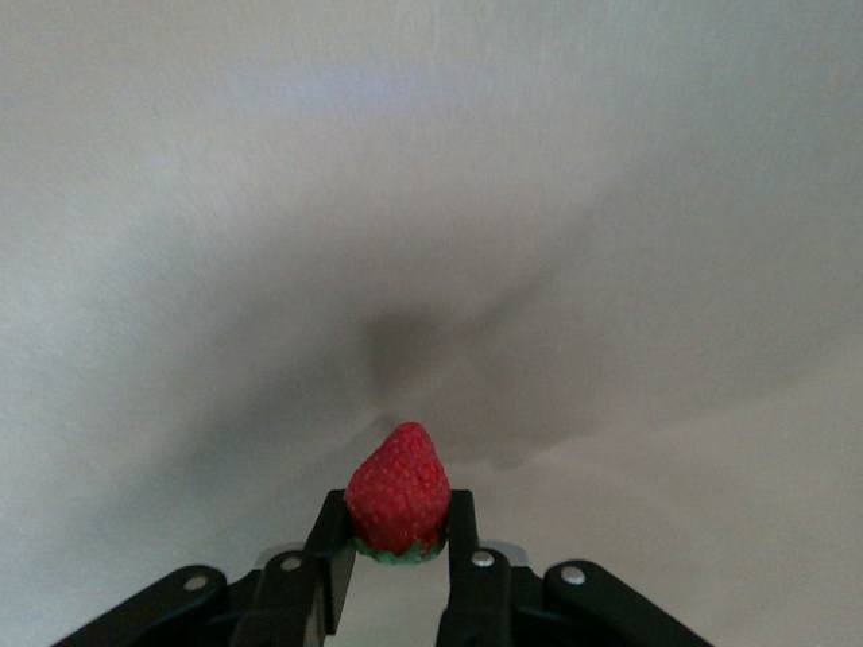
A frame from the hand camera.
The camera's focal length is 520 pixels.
Grasp planning: width of the red strawberry at [397, 495]?
A) 13 mm B) 6 mm C) 60 mm D) 28 mm
D)
